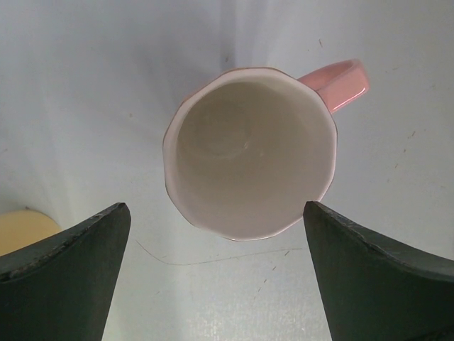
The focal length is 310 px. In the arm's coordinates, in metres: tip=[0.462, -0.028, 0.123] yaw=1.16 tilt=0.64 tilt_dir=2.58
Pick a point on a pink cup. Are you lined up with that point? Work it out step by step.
Pink cup: pixel (250, 136)
Where the gripper would land if it went straight down: (212, 200)
Offset right in the image ≈ 0.039 m
Offset up in the image ≈ 0.021 m
Image right, in the arm's axes = (cos(yaw), sin(yaw)) = (cos(1.16), sin(1.16)) = (0.399, 0.917)
Image up, in the arm's axes = (-sin(yaw), cos(yaw)) = (-0.917, 0.399)
Move = offset right × image right + offset up × image up = 0.039 × (0.399, 0.917) + 0.021 × (-0.917, 0.399) = (-0.004, 0.044) m
Target = tip + move = (0.462, -0.028) + (-0.004, 0.044) = (0.458, 0.016) m
Distance to move = √((-0.004)² + 0.044²) = 0.044 m
Lined up (within 0.02 m)? 0.044 ≥ 0.02, so no
